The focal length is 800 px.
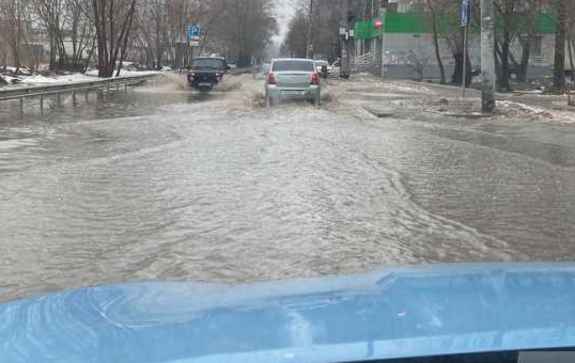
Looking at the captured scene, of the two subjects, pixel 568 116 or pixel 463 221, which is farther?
pixel 568 116

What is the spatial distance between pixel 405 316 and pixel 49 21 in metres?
48.3

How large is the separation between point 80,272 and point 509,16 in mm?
30229

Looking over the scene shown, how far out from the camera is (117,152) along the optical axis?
1277cm

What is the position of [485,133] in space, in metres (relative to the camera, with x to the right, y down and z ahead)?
(4.04, -0.98, 16.52)

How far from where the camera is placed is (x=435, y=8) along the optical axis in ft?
130

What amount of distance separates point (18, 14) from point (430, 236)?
1582 inches

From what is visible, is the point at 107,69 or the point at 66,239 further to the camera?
the point at 107,69

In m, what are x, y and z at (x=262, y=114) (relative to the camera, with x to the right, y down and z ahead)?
(-0.66, -1.74, 20.77)

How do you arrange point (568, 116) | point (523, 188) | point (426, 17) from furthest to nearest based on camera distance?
point (426, 17) → point (568, 116) → point (523, 188)

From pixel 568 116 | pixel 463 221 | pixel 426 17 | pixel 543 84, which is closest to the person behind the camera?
pixel 463 221

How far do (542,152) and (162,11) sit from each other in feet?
225

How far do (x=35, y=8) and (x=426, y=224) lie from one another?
141ft

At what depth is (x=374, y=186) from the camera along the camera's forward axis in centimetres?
966

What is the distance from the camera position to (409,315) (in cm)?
251

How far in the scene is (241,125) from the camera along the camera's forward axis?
17.6m

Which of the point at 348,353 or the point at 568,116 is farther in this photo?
the point at 568,116

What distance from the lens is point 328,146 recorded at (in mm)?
13722

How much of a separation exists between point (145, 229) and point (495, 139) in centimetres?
992

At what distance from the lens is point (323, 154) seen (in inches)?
499

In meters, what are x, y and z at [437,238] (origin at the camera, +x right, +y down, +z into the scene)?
(1.28, 0.49, 6.89)

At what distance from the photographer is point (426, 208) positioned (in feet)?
27.2

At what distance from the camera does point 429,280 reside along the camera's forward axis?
3.30 metres
